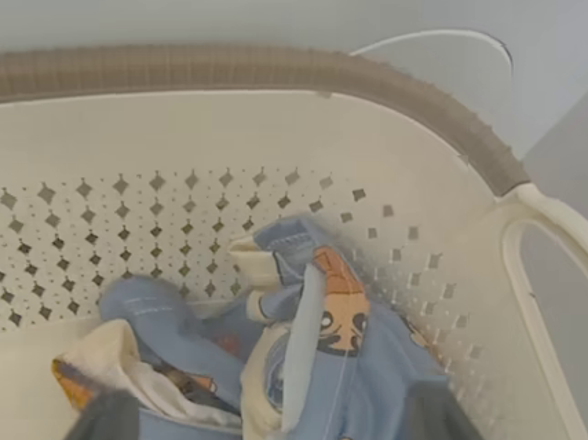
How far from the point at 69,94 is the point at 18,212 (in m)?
0.06

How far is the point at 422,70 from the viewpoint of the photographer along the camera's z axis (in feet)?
0.86

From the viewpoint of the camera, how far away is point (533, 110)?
0.32m

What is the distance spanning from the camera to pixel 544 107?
323mm

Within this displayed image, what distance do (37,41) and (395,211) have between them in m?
0.14

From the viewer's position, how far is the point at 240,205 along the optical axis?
0.865 ft

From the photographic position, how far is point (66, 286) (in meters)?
0.28

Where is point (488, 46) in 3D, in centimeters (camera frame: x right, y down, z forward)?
(7.3, -6.5, 26.0)

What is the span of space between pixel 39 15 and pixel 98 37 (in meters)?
0.02

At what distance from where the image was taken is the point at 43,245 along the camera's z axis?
255 millimetres

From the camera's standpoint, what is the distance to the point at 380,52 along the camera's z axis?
0.802 feet

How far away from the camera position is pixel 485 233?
229 millimetres

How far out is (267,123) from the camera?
230 millimetres

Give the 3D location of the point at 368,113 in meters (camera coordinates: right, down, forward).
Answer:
(0.024, -0.034, 0.226)

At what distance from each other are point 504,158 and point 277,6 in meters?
0.09

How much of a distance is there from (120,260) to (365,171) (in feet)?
0.35

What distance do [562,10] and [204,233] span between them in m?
0.16

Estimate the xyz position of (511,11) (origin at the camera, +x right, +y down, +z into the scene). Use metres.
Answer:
(0.077, -0.073, 0.245)
